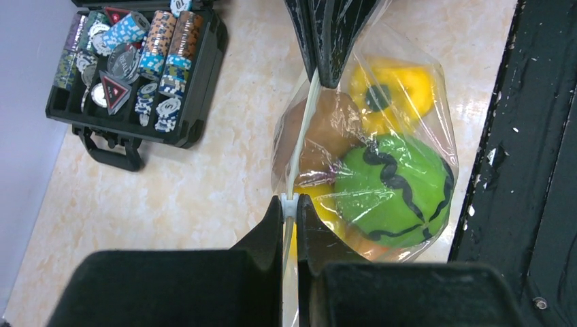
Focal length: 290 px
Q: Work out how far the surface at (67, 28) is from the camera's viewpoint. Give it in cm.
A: 56.8 centimetres.
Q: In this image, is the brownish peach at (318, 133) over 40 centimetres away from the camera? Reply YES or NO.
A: NO.
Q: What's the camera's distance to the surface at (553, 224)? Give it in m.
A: 0.276 metres.
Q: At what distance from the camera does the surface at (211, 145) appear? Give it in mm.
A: 447 millimetres.
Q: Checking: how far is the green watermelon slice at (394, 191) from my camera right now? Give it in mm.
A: 182 millimetres.
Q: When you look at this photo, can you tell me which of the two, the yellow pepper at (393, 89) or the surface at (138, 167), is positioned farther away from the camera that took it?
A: The surface at (138, 167).
